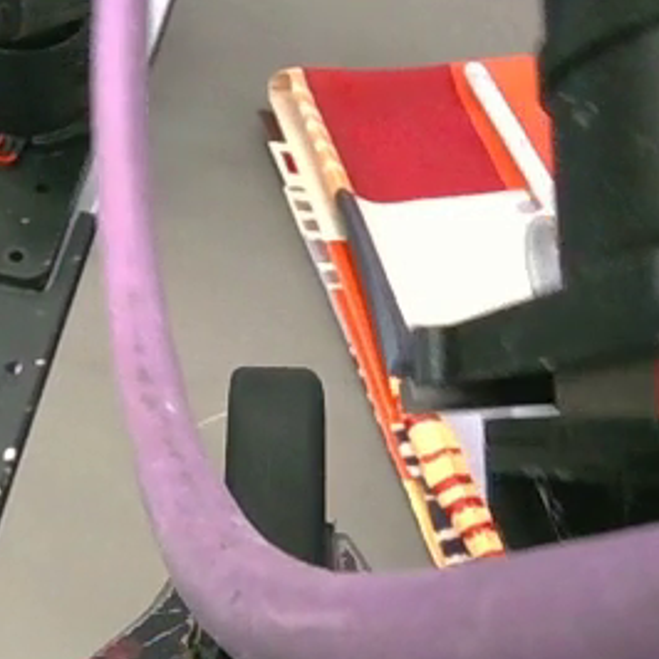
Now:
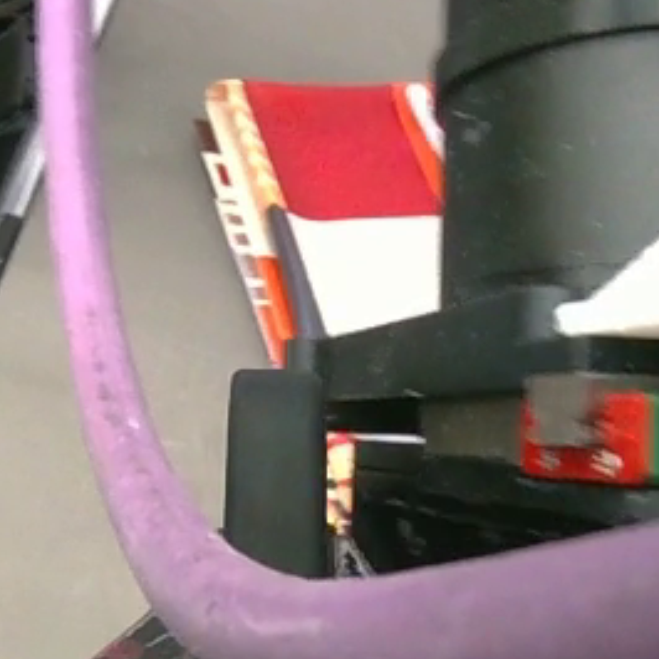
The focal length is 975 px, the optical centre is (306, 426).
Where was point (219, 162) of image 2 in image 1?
[285, 150]
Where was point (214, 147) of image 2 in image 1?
[279, 136]
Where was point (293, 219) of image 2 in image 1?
[361, 202]
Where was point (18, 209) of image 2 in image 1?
[92, 206]
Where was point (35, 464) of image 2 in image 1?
[126, 454]
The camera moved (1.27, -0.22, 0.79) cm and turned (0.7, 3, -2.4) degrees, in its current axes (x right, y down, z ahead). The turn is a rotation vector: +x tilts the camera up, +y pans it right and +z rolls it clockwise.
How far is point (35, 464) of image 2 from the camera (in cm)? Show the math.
Match in image 1: (126, 454)
Lens distortion: small
Without the rotation = (126, 454) rotated by (-0.7, -3, 2.4) degrees = (71, 458)
Parallax in x = 71 - 35 = 36 px
Pixels from centre = 71 - 306 = -235 px
Depth = (focal length * move right - pixels from centre * move ahead) / parallax = (975 * 1.27 - (-235) * 0.79) / 36 = (1238.25 - (-185.65)) / 36 = 1423.9 / 36 = 39.6 cm
